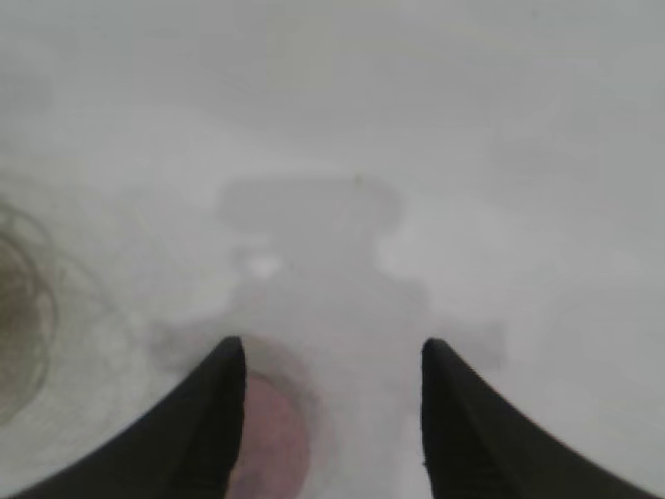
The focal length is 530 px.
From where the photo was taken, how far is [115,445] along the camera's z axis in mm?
78

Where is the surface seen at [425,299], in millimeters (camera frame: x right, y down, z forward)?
(39, 27, 235)

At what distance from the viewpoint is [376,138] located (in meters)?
0.238

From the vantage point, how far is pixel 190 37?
0.242m

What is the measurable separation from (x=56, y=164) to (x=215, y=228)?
0.074 meters

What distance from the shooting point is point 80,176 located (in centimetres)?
23.4

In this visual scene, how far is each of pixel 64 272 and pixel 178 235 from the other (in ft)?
0.167

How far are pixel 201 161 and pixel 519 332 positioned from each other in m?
0.159

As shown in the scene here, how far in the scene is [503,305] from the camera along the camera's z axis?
237 mm

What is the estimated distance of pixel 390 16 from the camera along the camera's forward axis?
9.77 inches

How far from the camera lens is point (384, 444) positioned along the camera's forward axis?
23.3 centimetres

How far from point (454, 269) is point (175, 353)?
0.128 meters

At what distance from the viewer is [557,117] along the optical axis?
0.805 feet

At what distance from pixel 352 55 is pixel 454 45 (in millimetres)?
47

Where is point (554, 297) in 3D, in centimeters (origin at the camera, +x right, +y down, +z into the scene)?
(9.7, 2.7, 24.0)

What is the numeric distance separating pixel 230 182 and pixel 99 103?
2.67 inches

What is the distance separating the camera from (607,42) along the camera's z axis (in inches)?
9.84

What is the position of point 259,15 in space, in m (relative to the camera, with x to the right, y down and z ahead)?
(-0.035, -0.101, 0.244)
